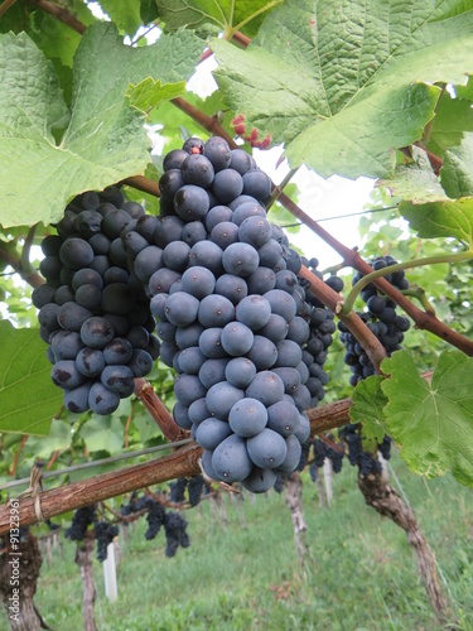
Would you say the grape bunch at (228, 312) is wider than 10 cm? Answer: nope
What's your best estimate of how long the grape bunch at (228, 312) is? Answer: 15.3 cm
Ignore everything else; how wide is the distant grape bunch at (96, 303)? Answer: 5.5 cm
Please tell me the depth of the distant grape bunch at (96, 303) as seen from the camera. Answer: 38.9 cm
